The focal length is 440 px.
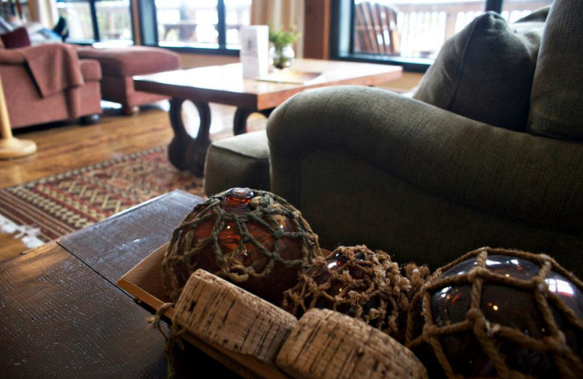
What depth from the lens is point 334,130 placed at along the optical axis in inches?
34.4

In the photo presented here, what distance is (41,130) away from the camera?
318cm

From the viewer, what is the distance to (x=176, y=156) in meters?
2.34

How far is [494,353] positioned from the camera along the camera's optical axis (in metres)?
0.32

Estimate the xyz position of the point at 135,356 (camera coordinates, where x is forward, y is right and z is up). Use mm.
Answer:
(536, -189, -202)

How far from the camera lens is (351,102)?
863 millimetres

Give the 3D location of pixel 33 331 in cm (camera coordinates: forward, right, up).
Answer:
(57, -33, -18)

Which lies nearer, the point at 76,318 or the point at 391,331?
the point at 391,331

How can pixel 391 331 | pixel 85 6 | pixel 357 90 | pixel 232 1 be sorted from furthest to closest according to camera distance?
pixel 85 6
pixel 232 1
pixel 357 90
pixel 391 331

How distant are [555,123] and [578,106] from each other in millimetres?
41

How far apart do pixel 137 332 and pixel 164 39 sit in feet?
19.4

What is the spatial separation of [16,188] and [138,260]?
1.71 metres

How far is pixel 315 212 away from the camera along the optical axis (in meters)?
1.00

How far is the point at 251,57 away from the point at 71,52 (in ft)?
5.06

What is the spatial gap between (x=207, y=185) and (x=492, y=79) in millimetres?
778

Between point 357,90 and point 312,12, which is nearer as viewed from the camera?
point 357,90

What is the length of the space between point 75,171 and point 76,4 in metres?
5.28

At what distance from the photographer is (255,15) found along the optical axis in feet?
14.0

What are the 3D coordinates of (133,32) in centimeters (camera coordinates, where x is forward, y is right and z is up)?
(556, -198, 197)

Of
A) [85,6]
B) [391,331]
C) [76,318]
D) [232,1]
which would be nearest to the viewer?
[391,331]

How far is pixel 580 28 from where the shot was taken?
0.69 m

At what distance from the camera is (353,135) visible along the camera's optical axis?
2.80ft

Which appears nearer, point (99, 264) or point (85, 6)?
point (99, 264)
